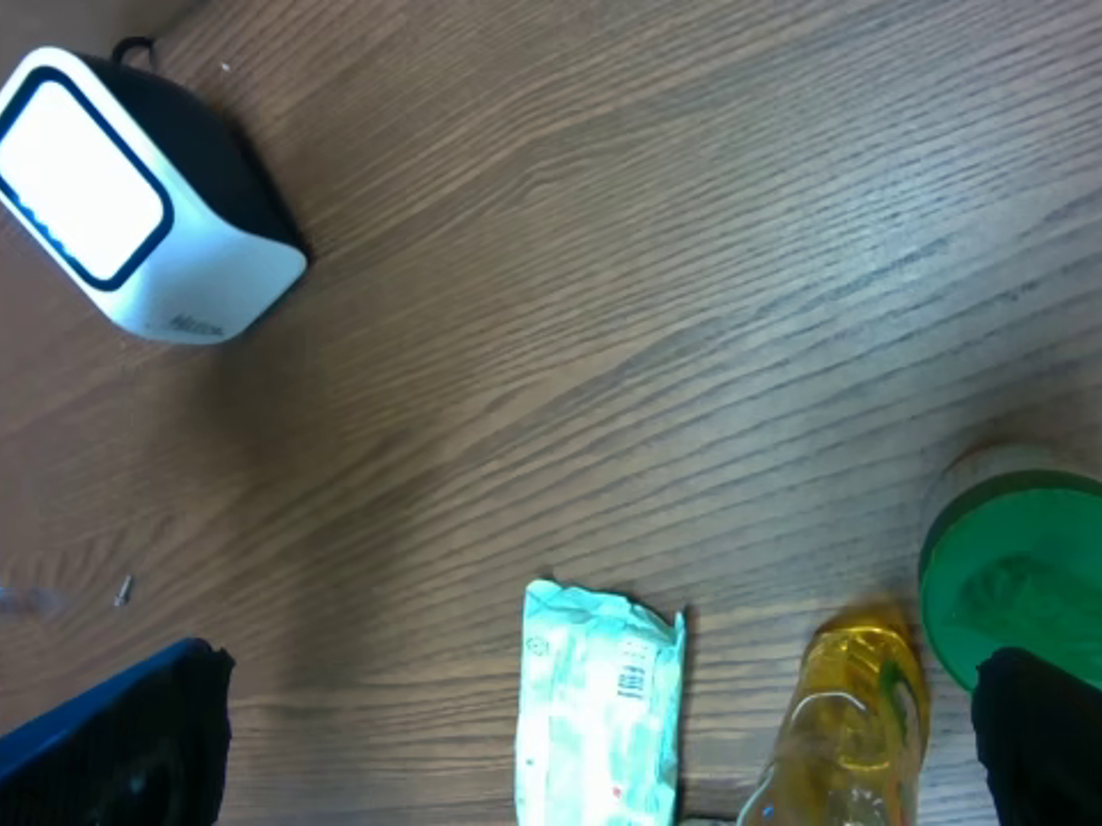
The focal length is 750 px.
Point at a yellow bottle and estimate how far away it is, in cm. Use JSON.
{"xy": [839, 781], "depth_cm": 20.8}
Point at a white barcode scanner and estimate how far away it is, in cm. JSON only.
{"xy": [118, 170], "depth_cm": 32.8}
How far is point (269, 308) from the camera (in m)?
0.399
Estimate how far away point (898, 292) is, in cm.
27.5
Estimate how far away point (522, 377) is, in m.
0.342
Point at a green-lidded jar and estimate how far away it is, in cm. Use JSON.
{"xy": [1052, 570], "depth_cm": 19.1}
